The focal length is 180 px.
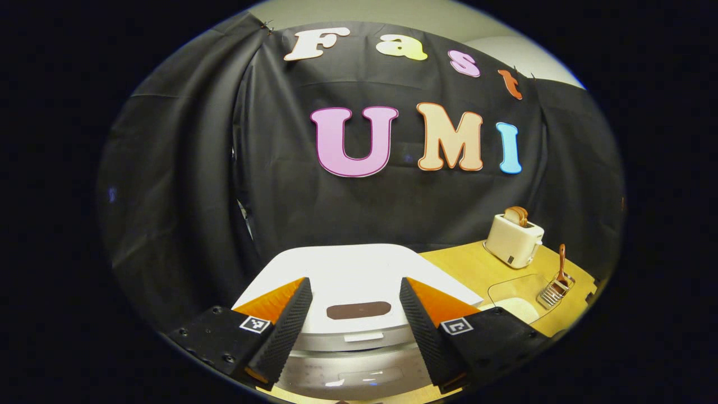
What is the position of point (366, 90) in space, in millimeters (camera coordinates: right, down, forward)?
(26, -442, 490)

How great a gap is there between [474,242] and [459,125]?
0.543 m

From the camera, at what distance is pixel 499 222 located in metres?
0.498

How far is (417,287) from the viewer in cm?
12.1

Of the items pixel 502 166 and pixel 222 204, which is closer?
pixel 222 204

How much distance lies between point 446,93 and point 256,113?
68.8 cm

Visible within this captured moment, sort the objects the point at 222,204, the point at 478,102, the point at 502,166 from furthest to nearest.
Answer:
the point at 502,166 > the point at 478,102 > the point at 222,204

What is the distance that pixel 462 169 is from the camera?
1.968ft

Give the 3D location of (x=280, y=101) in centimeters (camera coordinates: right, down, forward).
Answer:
(-27.2, -40.8, 48.0)

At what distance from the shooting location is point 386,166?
57.8 centimetres

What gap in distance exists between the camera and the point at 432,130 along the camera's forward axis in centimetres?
53.9

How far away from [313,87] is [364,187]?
451 millimetres

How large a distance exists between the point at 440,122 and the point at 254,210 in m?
0.731

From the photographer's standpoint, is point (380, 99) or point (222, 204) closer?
point (222, 204)

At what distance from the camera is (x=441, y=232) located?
675 millimetres

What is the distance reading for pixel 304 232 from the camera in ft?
1.947

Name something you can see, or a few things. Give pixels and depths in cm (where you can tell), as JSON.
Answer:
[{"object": "small wire chopstick holder", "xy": [554, 290]}, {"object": "wooden spoon", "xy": [561, 262]}, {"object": "rice cooker", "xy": [359, 275]}, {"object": "dark oval panel", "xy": [359, 310]}, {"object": "cream toaster", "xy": [513, 240]}, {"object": "pale wooden counter", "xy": [465, 269], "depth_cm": 46.8}]

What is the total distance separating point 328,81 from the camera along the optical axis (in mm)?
476
